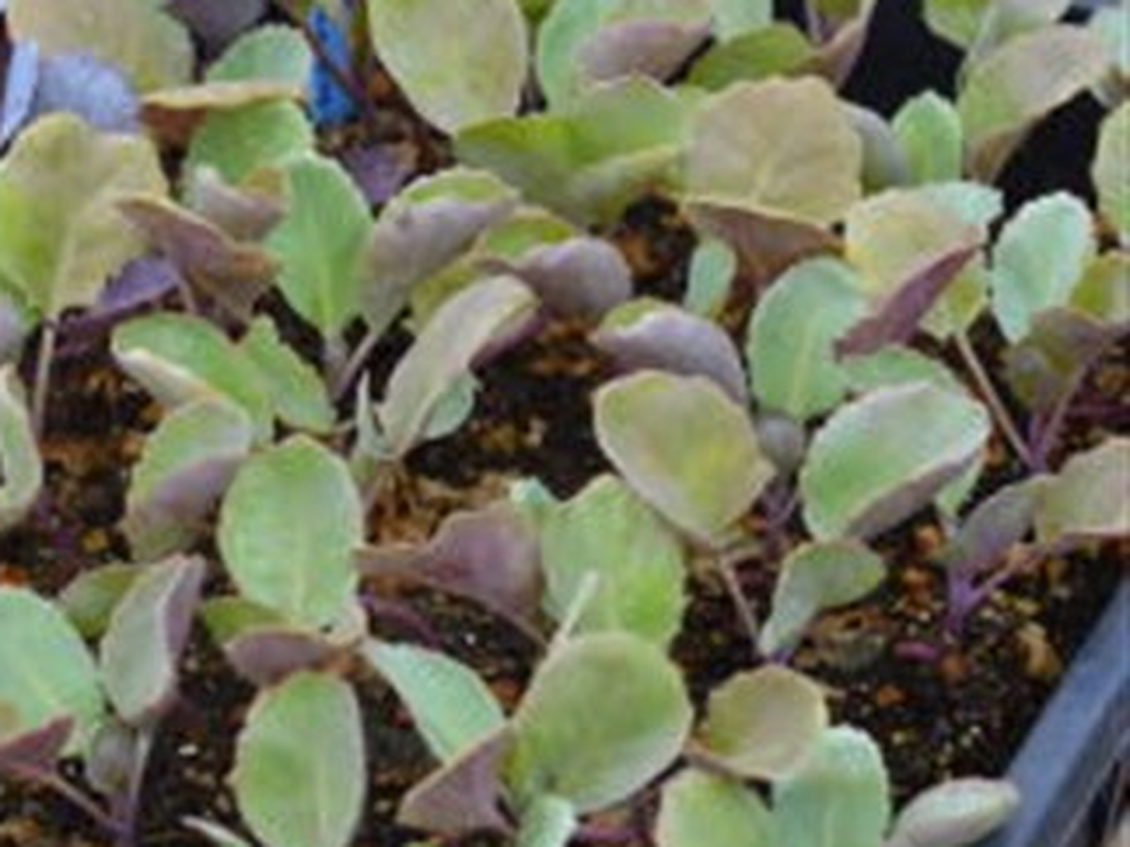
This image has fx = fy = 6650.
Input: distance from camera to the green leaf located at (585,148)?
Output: Approximately 957 mm.
